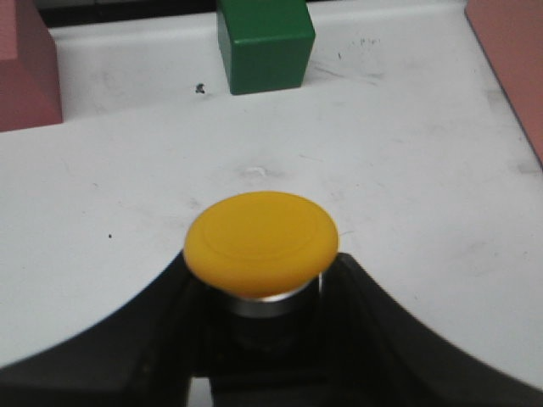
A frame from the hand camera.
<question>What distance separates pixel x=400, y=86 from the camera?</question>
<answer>about 0.288 meters</answer>
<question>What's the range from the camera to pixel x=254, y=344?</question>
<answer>about 0.106 meters</answer>
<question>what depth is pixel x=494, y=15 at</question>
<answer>about 0.286 meters</answer>
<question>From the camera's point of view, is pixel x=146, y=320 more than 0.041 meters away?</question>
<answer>yes</answer>
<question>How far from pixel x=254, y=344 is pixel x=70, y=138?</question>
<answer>about 0.194 meters</answer>
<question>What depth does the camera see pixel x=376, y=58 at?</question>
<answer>about 0.295 meters</answer>
